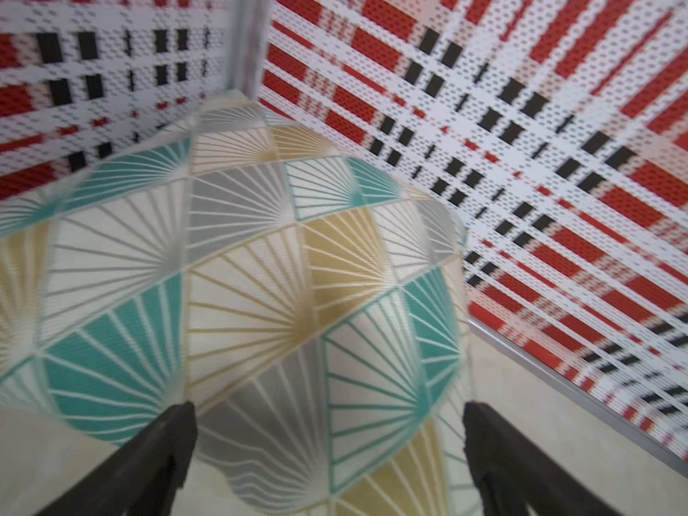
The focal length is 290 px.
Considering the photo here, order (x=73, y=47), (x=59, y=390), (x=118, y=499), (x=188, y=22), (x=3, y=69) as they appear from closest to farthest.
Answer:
(x=118, y=499), (x=59, y=390), (x=3, y=69), (x=73, y=47), (x=188, y=22)

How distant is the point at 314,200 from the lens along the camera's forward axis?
21.9cm

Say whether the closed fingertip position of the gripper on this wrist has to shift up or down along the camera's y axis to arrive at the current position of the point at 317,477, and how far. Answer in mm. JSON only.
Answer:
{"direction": "down", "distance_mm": 54}

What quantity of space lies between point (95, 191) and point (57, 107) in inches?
5.92

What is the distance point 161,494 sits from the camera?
0.079 m

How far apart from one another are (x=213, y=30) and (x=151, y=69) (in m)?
0.101

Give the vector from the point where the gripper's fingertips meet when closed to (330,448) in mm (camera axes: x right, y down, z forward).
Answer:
(-2, 41, 52)

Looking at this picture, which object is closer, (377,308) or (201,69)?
(377,308)

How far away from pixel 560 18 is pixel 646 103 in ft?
0.403

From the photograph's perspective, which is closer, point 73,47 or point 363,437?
point 363,437

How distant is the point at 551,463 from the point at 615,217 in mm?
441

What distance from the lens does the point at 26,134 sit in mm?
232

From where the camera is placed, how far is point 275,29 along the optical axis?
1.289 ft

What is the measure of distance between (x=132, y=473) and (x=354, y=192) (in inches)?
8.58

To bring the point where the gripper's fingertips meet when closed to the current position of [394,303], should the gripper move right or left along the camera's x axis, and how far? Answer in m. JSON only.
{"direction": "right", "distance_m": 0.039}

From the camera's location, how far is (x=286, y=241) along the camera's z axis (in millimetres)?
183

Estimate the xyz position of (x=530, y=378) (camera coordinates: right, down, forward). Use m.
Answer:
(0.287, 0.175, 0.472)

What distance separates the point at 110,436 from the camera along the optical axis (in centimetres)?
14.3

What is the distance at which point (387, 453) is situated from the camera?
155mm

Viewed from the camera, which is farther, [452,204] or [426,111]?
[452,204]

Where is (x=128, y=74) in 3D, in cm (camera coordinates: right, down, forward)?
(-22.3, -17.8, 28.4)

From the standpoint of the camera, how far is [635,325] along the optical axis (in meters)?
0.460

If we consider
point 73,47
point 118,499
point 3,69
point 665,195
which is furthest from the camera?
point 665,195

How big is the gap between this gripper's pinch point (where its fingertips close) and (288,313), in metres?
0.072

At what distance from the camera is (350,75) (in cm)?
39.4

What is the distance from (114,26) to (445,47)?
0.341m

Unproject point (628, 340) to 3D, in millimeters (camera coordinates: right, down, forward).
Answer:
(439, 119, 479)
